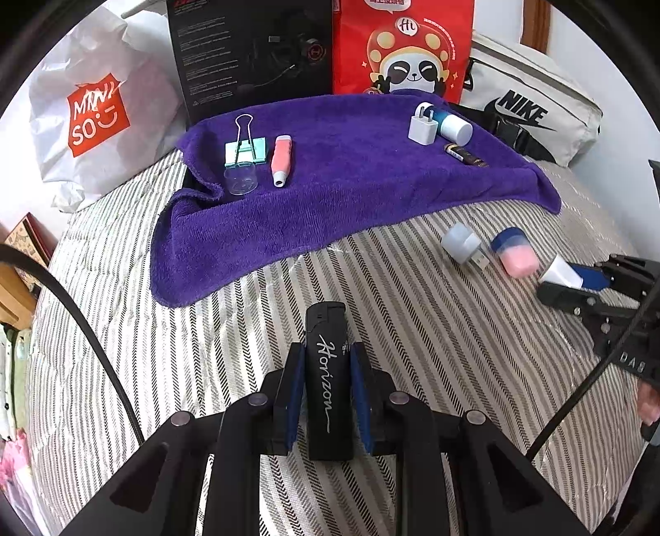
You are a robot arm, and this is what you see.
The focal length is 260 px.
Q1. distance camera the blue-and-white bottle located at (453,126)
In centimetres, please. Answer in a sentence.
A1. The camera sees the blue-and-white bottle located at (453,126) at a depth of 24.6 centimetres.

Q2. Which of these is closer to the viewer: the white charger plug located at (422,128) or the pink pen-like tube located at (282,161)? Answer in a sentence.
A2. Looking at the white charger plug located at (422,128) and the pink pen-like tube located at (282,161), what sits nearer the lens is the pink pen-like tube.

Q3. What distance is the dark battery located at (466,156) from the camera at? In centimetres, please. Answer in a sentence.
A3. Seen from the camera, the dark battery located at (466,156) lies at a depth of 23.2 centimetres.

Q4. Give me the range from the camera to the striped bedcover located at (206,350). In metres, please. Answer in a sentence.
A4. Seen from the camera, the striped bedcover located at (206,350) lies at a depth of 0.124 metres.

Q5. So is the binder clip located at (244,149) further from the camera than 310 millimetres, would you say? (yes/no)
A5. No

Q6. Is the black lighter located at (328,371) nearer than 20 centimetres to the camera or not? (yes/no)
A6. Yes

